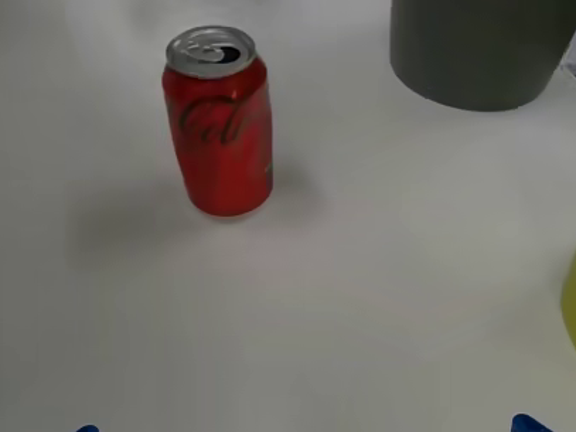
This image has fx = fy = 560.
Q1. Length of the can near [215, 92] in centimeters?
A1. about 13.1 centimetres

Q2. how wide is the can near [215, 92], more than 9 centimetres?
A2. no

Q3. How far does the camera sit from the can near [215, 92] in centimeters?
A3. about 33.1 centimetres

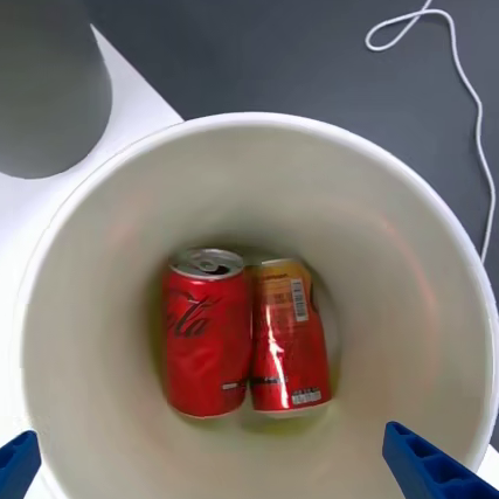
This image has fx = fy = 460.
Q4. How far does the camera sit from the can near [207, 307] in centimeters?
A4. about 31.8 centimetres

